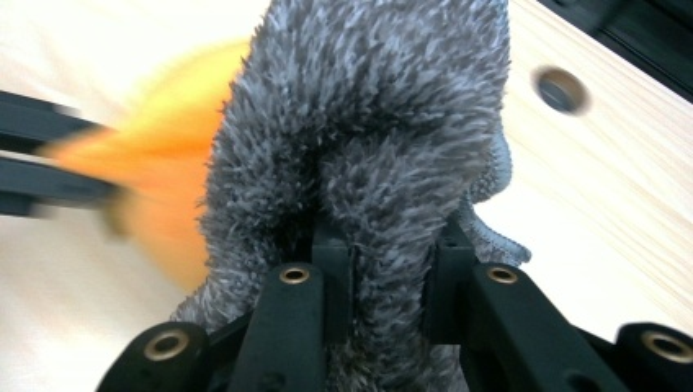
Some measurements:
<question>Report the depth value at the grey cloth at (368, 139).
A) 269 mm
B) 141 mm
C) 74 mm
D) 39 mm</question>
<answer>C</answer>
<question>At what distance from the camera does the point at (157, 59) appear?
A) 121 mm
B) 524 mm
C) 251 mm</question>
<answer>C</answer>
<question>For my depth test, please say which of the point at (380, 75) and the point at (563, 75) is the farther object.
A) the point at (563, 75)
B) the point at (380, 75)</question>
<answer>A</answer>
